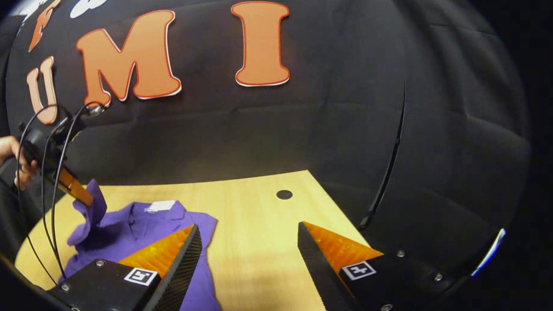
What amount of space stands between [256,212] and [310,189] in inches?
9.05

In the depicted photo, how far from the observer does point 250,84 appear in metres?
0.52

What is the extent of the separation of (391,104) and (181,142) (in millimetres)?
805

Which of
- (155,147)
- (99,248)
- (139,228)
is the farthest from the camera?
(155,147)

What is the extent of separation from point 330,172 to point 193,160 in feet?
1.83

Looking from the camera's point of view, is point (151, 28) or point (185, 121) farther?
point (185, 121)

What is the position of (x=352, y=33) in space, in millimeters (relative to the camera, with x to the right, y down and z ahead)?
(274, -439, 480)

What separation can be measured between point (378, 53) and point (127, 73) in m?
0.82

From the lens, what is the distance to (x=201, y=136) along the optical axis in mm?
585

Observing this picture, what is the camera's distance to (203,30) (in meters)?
0.38

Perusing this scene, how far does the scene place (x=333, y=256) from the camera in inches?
3.83

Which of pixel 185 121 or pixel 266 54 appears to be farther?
pixel 185 121

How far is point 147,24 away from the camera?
312mm

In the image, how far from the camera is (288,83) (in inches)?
21.54

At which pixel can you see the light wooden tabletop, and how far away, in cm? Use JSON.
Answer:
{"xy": [258, 224], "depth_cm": 51.4}

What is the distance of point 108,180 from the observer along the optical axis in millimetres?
580

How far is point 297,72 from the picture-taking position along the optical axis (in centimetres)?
53.2

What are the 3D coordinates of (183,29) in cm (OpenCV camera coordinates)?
(-22.5, -37.6, 36.2)
